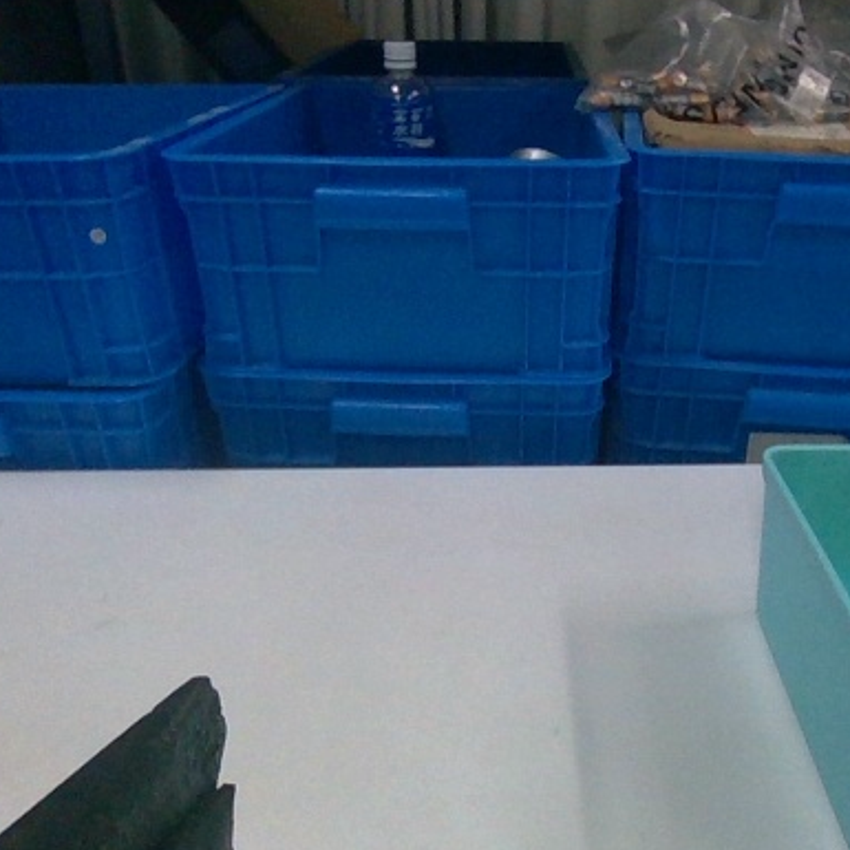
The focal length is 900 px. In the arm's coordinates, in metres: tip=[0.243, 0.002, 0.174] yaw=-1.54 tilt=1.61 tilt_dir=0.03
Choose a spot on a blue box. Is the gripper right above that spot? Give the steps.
Blue box: pixel (829, 665)
Spot straight below the gripper: below the picture
Error right in the picture ≈ 0.122 m
Error up in the picture ≈ 0.213 m
Picture right, in the arm's axes = (cos(yaw), sin(yaw)) = (cos(-1.54), sin(-1.54)) = (0.031, -1.000)
Picture up, in the arm's axes = (-sin(yaw), cos(yaw)) = (1.000, 0.031)
Move = error right × picture right + error up × picture up = 0.122 × (0.031, -1.000) + 0.213 × (1.000, 0.031) = (0.217, -0.115) m
New position = tip + move = (0.243, 0.002) + (0.217, -0.115) = (0.460, -0.113) m
Distance to move = √(0.217² + (-0.115)²) = 0.246 m
Lined up (within 0.02 m)? 0.246 ≥ 0.02, so no
